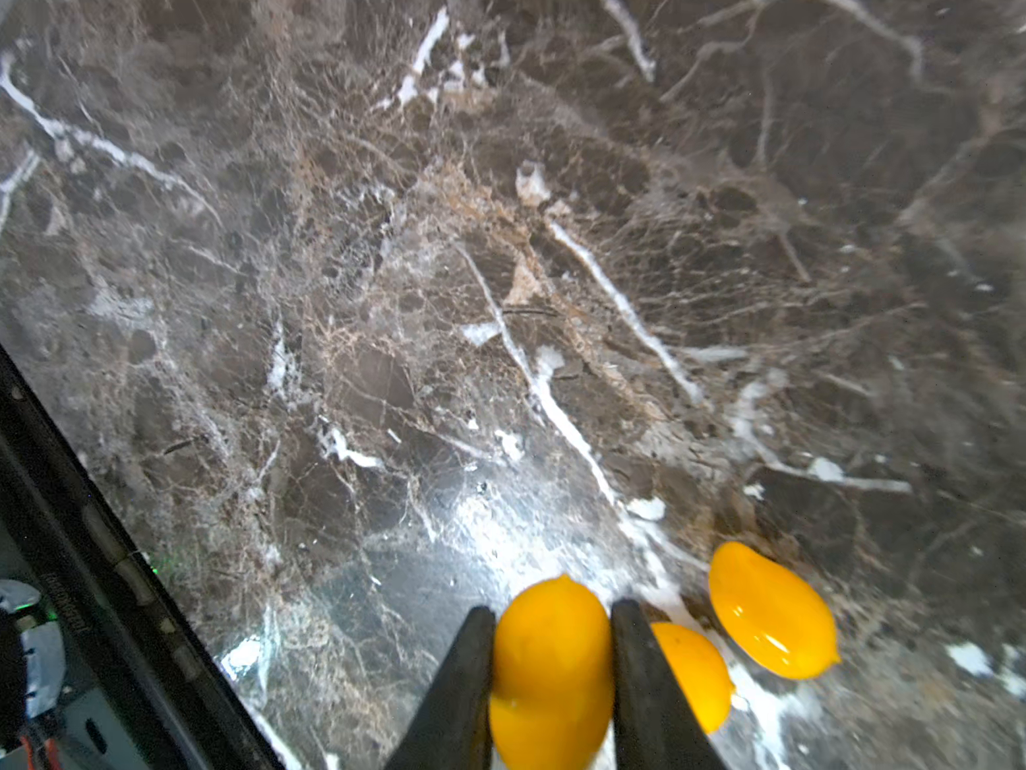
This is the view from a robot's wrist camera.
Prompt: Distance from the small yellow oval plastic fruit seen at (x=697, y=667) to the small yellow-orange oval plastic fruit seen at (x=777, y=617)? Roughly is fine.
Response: 0.03 meters

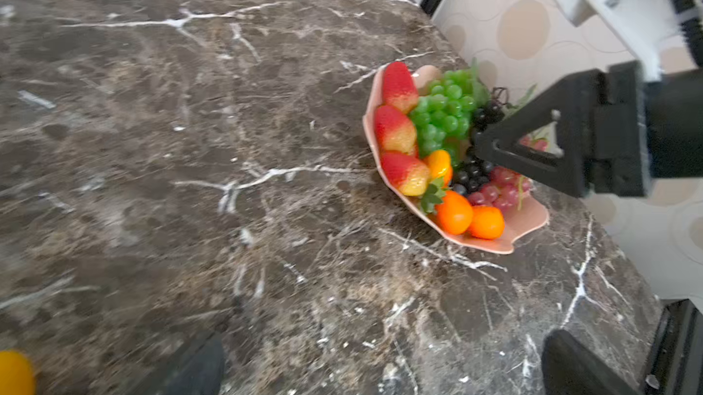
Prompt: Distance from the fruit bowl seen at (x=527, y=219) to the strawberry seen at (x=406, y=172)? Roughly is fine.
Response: 0.17 meters

